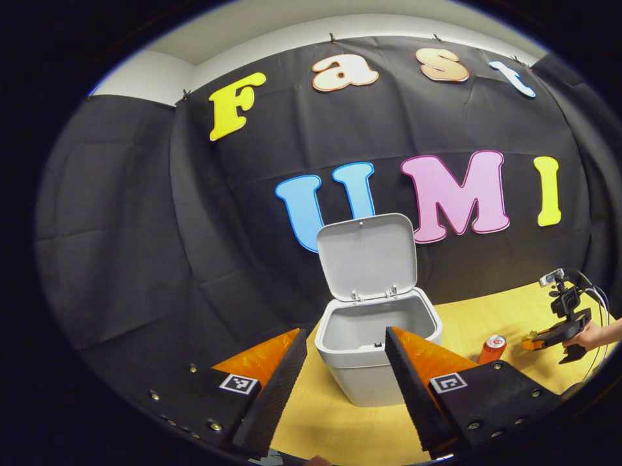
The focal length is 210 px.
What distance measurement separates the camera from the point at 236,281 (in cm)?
80.1

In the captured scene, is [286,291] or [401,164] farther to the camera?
[286,291]

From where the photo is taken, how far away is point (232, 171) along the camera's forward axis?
28.65 inches

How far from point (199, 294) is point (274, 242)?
0.394 meters

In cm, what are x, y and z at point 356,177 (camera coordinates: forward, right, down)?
(60.8, 13.6, -19.8)

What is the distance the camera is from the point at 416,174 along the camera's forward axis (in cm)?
54.9

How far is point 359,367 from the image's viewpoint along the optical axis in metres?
0.257

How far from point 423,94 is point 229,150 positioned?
2.408 ft

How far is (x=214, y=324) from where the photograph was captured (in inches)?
28.36

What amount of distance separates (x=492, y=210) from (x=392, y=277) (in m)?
0.448

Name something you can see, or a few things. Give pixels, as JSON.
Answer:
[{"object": "white wall", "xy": [142, 74]}]

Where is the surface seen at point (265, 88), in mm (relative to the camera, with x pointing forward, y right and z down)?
(611, -206, -631)

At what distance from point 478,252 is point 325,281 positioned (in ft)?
1.871

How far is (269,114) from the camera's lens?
632mm

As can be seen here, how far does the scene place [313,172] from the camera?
64.4 centimetres

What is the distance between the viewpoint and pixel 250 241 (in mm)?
799

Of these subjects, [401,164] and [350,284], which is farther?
[401,164]

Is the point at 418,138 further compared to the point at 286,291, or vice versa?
the point at 286,291
